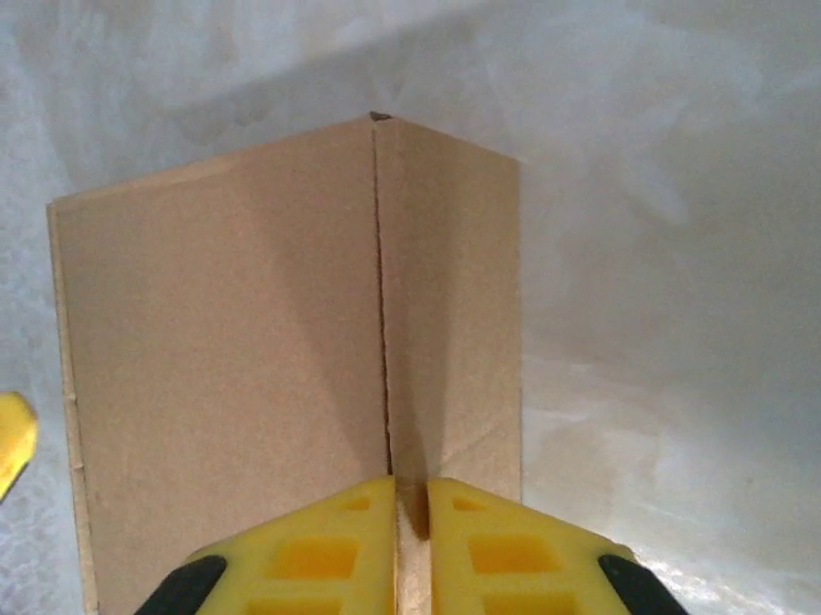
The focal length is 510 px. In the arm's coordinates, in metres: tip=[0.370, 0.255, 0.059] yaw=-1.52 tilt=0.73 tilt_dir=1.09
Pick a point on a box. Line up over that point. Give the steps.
Box: pixel (231, 359)
Spot straight below the gripper: (486, 458)
Offset right in the picture ≈ -0.051 m
Offset up in the picture ≈ 0.022 m
Picture right, in the arm's axes = (cos(yaw), sin(yaw)) = (cos(-1.52), sin(-1.52)) = (0.051, -0.999)
Picture up, in the arm's axes = (-sin(yaw), cos(yaw)) = (0.999, 0.051)
Move = offset right × picture right + offset up × picture up = -0.051 × (0.051, -0.999) + 0.022 × (0.999, 0.051) = (0.019, 0.052) m
Target = tip + move = (0.370, 0.255) + (0.019, 0.052) = (0.389, 0.307) m
Length of the move = √(0.019² + 0.052²) = 0.055 m
Lined up to begin with (within 0.02 m)? 0.055 ≥ 0.02, so no
